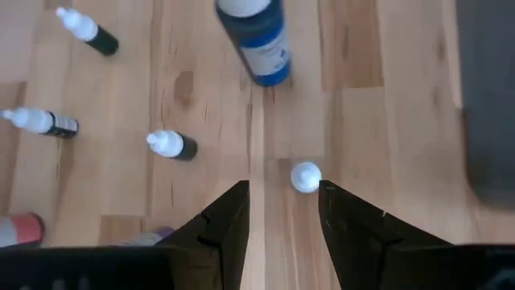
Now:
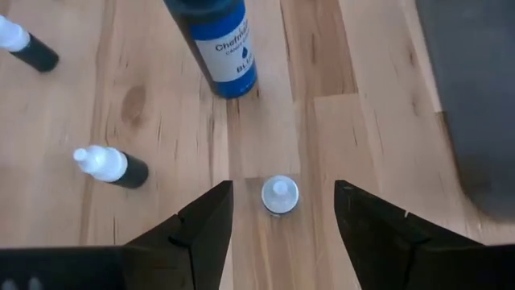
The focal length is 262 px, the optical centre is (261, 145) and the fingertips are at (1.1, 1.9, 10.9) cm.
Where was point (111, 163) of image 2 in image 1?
[172, 144]
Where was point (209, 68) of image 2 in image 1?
[251, 66]
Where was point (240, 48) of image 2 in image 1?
[278, 51]
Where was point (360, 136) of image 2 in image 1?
[380, 127]
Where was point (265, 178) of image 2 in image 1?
[294, 160]
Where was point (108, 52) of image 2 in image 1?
[159, 40]
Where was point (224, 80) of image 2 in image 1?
[262, 74]
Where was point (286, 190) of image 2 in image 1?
[309, 174]
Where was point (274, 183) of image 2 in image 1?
[300, 167]
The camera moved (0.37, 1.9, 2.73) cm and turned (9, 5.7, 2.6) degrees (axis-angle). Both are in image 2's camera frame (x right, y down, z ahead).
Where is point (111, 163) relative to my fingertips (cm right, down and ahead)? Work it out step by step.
Same point in image 1: (172, 144)
Lens distortion: small
With the camera's turn undone = (172, 144) rotated by (-9, -5.7, -2.6) degrees = (141, 191)
Shift in x = 141 - 111 = 30 px
Pixels from centre = 141 - 261 = -120 px
Depth = (focal length * move right - pixels from centre * move ahead) / shift = (262 * 0.37 - (-120) * 2.73) / 30 = (96.94 - (-327.6)) / 30 = 424.54 / 30 = 14.2 cm
Right of the camera = (x - centre x) * depth / focal length = (111 - 261) * 14.2 / 262 = -8.1 cm
Down from the camera = (y - centre y) * depth / focal length = (163 - 145) * 14.2 / 262 = 1.0 cm
Offset = (right, down, depth) - fingertips = (-8.1, 1.0, 14.2) - (1.1, 1.9, 10.9) = (-9.2, -0.9, 3.3) cm
Between the fingers? no
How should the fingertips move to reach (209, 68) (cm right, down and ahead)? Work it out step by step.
Same point in image 1: (251, 66)
Lens distortion: small
With the camera's turn undone = (251, 66) rotated by (-9, -5.7, -2.6) degrees = (223, 110)
Shift in y = 110 - 68 = 42 px
Pixels from centre = 110 - 145 = -35 px
Depth = (focal length * move down - pixels from centre * move ahead) / shift = (262 * 1.9 - (-35) * 2.73) / 42 = (497.8 - (-95.55)) / 42 = 593.35 / 42 = 14.1 cm
Right of the camera = (x - centre x) * depth / focal length = (209 - 261) * 14.1 / 262 = -2.8 cm
Down from the camera = (y - centre y) * depth / focal length = (68 - 145) * 14.1 / 262 = -4.1 cm
Offset = (right, down, depth) - fingertips = (-2.8, -4.1, 14.1) - (1.1, 1.9, 10.9) = (-3.9, -6.0, 3.2) cm
Between the fingers? no
